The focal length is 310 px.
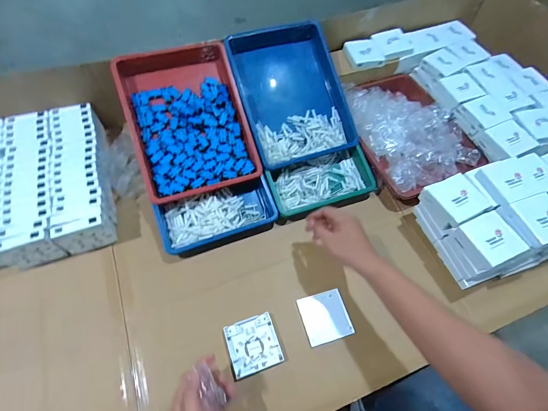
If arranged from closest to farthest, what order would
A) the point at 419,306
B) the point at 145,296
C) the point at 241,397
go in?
the point at 419,306
the point at 241,397
the point at 145,296

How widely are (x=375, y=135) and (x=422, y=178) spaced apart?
0.15 metres

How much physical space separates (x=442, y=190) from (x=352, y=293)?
259 mm

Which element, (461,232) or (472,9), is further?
(472,9)

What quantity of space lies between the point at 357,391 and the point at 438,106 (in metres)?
0.67

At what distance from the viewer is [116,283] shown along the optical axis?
1.967 feet

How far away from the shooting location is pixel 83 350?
54.6 cm

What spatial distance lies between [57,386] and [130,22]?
7.568 ft

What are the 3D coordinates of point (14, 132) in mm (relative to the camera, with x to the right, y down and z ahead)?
(-543, -153, 650)

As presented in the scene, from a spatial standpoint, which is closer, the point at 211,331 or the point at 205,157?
the point at 211,331

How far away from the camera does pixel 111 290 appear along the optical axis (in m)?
0.59

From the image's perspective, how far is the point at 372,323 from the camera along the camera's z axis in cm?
58.6

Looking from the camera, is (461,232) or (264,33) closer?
(461,232)

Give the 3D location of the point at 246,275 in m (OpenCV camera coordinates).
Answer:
(-0.054, 0.137, 0.603)

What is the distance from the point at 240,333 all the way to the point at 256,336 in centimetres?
2.9

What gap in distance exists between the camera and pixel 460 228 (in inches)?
22.08

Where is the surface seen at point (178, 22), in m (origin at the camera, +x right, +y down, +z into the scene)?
(-0.671, -1.288, 2.186)

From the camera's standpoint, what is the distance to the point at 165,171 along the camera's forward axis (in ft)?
2.11

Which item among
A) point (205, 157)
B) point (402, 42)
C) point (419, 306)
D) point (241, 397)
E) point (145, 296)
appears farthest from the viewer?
point (402, 42)

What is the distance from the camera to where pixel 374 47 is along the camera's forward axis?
787 millimetres

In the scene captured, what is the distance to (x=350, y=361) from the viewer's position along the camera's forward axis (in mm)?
551

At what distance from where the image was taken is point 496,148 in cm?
68.3

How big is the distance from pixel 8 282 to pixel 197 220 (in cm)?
37.0
